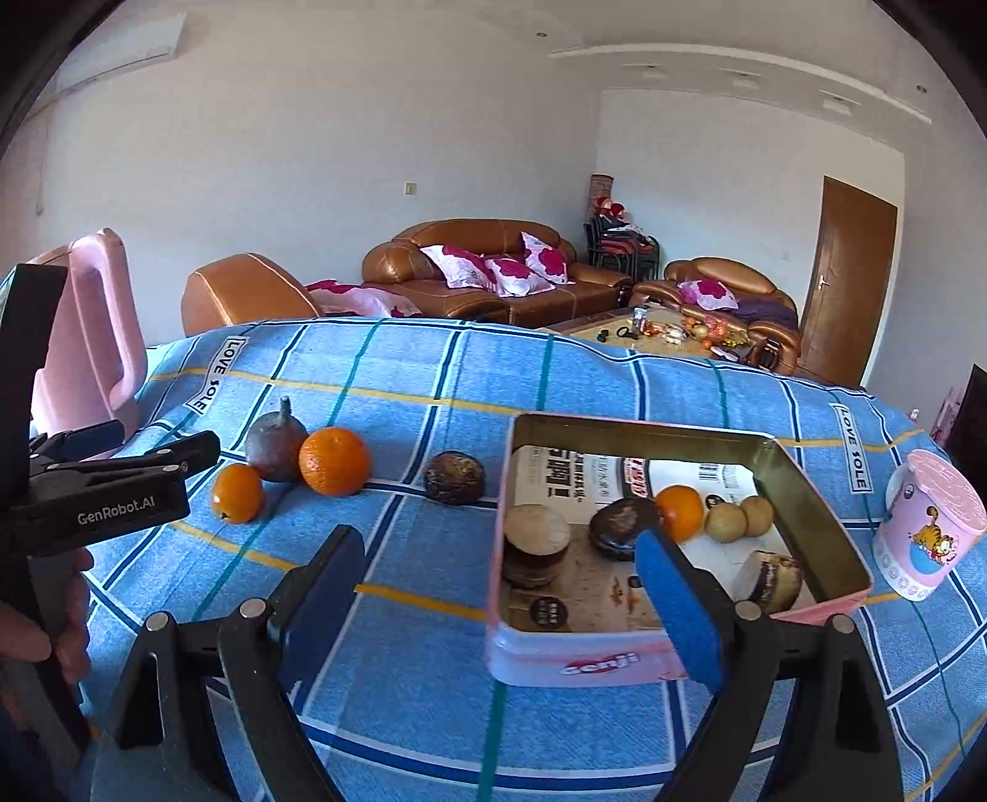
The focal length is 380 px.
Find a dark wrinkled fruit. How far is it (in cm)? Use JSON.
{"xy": [454, 477], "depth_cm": 22.4}
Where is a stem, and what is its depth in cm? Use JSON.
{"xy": [285, 408], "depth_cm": 21.6}
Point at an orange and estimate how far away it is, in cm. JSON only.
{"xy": [679, 512], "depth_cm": 19.1}
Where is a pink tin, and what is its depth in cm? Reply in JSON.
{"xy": [574, 661], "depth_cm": 11.6}
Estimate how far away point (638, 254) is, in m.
3.33
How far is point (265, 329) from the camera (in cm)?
33.4
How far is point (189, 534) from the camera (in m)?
0.18
